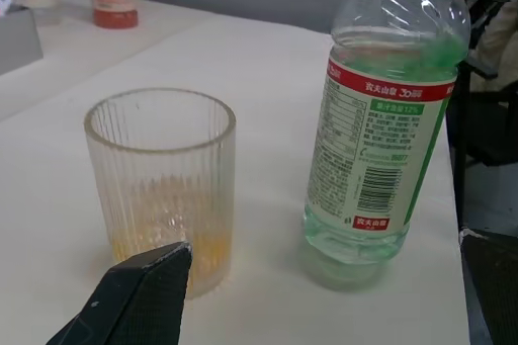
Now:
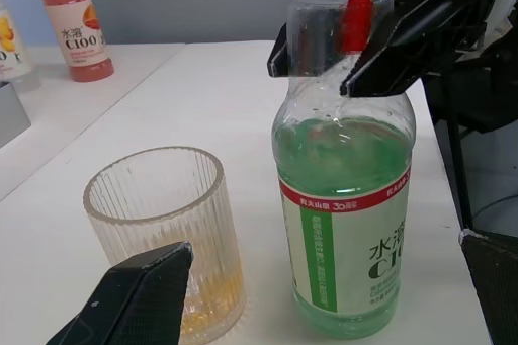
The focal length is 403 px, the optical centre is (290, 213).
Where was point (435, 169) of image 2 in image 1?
[443, 179]
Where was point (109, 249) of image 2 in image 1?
[101, 175]
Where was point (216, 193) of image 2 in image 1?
[223, 143]
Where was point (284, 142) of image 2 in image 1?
moved
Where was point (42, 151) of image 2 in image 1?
[50, 84]
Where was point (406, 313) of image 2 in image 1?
[391, 309]
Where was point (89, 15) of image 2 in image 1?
out of view
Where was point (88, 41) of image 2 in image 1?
out of view
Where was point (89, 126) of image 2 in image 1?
[102, 71]
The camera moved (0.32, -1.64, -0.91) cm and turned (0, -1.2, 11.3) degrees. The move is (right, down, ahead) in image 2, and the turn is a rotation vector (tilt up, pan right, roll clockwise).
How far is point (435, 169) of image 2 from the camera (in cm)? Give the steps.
Match in image 1: (443, 179)
Lens distortion: small
Corrected for the turn = (443, 179) rotated by (0, 1.2, -11.3) degrees = (443, 148)
Parallax in y = 148 - 169 = -21 px
Pixels from centre = 148 - 213 = -65 px
Depth = (focal length × move down - pixels from centre × move ahead) / parallax = (403 × (-1.64) - (-65) × (-0.91)) / (-21) = (-660.92 - 59.15) / (-21) = -720.07 / (-21) = 34.3 cm
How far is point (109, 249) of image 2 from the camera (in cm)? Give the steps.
Match in image 1: (101, 175)
Lens distortion: small
Corrected for the turn = (101, 175) rotated by (0, 1.2, -11.3) degrees = (107, 212)
Parallax in y = 212 - 249 = -37 px
Pixels from centre = 212 - 213 = -1 px
Depth = (focal length × move down - pixels from centre × move ahead) / parallax = (403 × (-1.64) - (-1) × (-0.91)) / (-37) = (-660.92 - 0.91) / (-37) = -661.83 / (-37) = 17.9 cm
